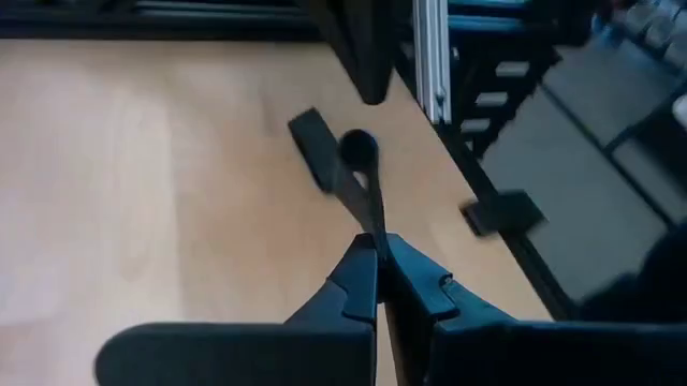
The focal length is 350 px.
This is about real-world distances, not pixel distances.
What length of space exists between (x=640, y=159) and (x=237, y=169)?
2.164m

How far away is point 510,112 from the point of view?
1.495 feet

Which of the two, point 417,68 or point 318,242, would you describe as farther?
point 417,68

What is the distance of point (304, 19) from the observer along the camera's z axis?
0.299 m

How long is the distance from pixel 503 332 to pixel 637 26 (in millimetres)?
3395

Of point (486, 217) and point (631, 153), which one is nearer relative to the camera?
point (486, 217)

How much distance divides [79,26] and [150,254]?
0.195 metres

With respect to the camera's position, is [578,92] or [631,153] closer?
[631,153]

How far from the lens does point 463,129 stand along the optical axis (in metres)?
0.453

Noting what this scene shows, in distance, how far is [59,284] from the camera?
0.492ft

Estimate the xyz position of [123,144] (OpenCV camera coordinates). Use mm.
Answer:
(-131, -31, 202)

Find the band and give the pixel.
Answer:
(363,184)

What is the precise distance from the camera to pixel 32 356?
0.436 ft

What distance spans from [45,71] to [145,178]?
116 mm

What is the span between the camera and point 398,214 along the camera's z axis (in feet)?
0.695

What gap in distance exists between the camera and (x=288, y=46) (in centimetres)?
29.8

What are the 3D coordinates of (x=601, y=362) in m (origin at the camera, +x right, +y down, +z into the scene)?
(0.026, 0.017, 0.035)

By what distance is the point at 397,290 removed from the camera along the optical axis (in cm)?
8.0
